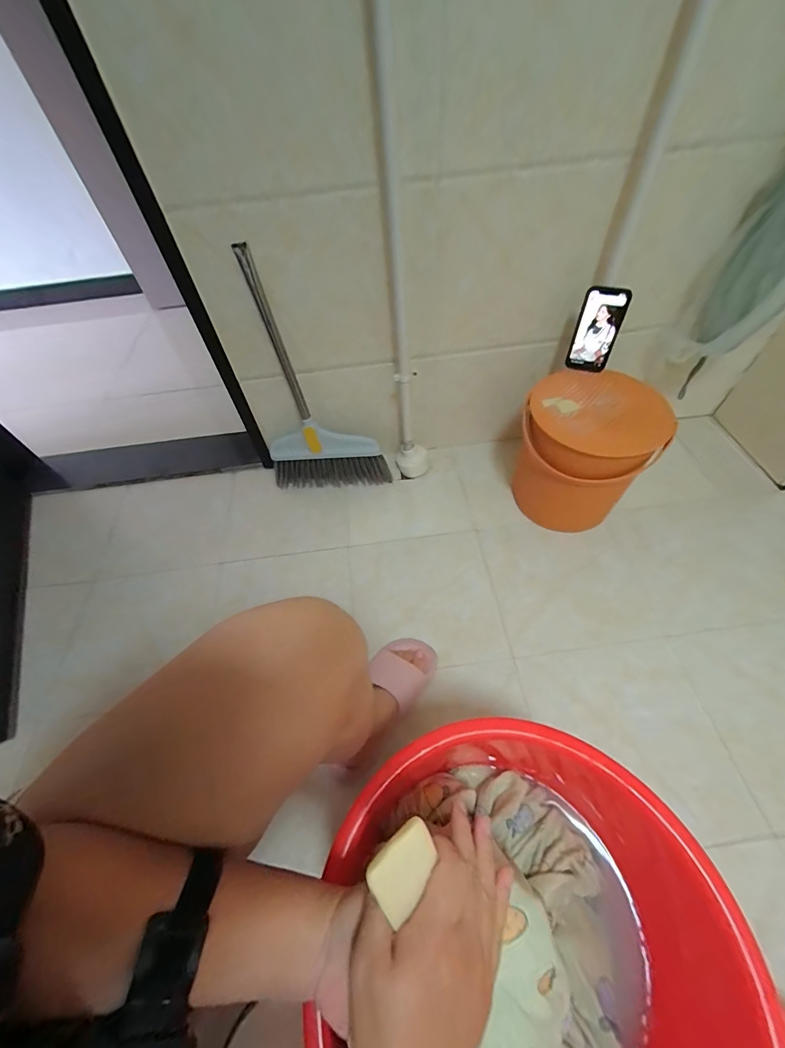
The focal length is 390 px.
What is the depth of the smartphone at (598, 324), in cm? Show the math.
Edge pixels: (612, 287), (584, 371)
True size across the line of sight ≈ 17.5 cm
Size in pixels = sqrt((612 - 584)^2 + (371 - 287)^2) = 89 px
Depth = focal length * true size / size in pixels = 390 * 17.5 / 89 = 76.7 cm
